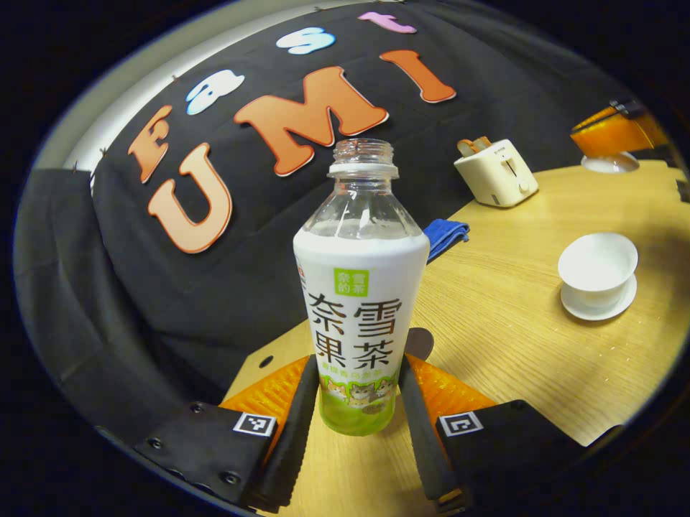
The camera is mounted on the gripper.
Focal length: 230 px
Q: please estimate depth for point (358, 293)
Answer in inches.
A: 3 inches
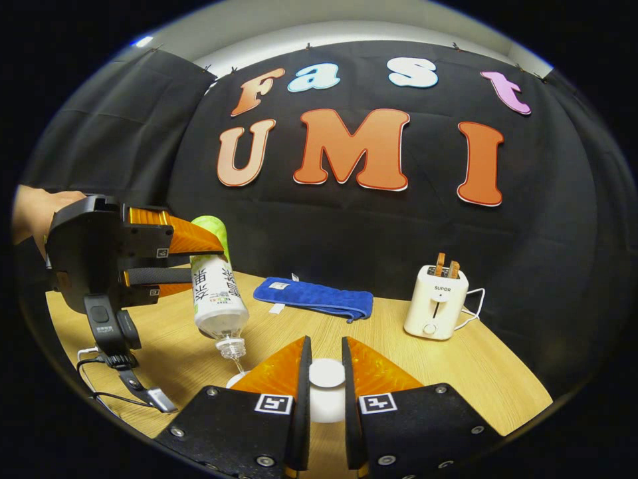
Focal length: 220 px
Q: please estimate depth for the white teacup lid at (327, 382)
Answer in inches.
A: 4 inches
